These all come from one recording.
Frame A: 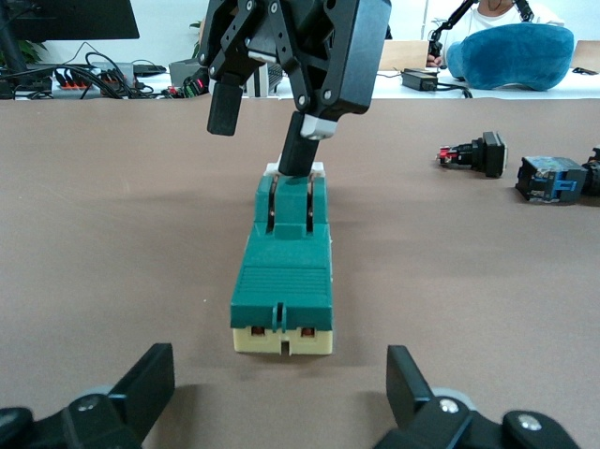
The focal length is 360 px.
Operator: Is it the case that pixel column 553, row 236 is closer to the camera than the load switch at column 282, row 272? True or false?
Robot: false
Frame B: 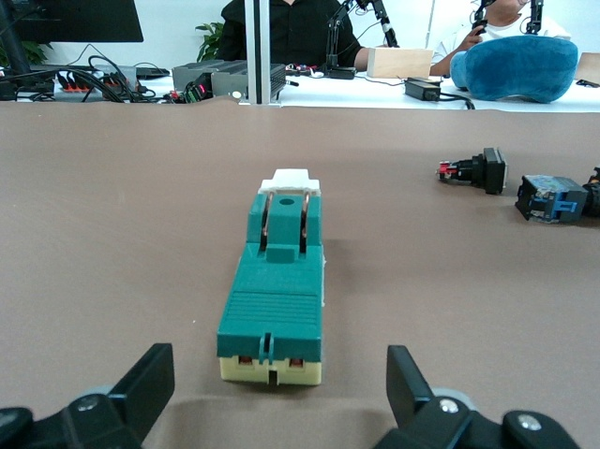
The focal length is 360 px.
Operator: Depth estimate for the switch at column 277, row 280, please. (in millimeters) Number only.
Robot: 174
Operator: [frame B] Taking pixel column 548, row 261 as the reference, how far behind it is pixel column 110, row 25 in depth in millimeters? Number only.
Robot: 697
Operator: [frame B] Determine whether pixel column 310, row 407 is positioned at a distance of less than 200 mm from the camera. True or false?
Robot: true
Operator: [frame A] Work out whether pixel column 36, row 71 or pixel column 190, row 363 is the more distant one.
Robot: pixel column 36, row 71
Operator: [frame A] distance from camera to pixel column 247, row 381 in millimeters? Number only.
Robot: 151
